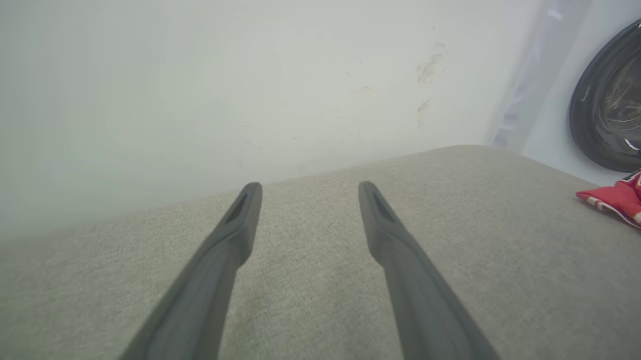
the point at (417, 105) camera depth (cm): 61.4
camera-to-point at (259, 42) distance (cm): 36.9
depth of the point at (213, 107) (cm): 37.4
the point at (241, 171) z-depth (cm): 44.6
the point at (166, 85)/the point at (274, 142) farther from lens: point at (274, 142)
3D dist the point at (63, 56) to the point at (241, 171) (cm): 27.2
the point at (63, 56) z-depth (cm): 26.3
